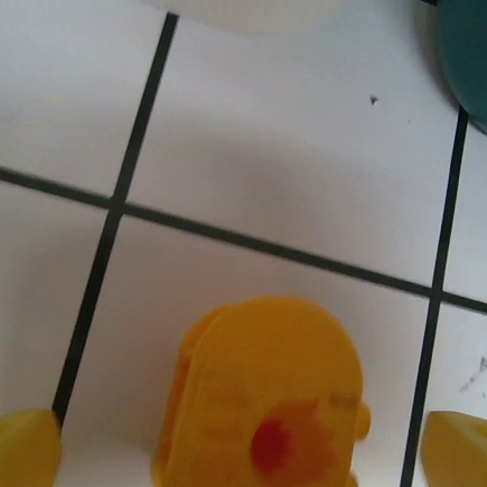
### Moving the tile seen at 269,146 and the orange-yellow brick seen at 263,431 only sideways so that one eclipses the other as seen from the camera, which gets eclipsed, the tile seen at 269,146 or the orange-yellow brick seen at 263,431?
the tile

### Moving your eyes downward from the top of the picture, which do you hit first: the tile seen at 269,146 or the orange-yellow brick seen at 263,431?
the tile

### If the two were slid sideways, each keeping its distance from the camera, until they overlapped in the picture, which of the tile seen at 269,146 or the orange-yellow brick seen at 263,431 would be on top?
the orange-yellow brick

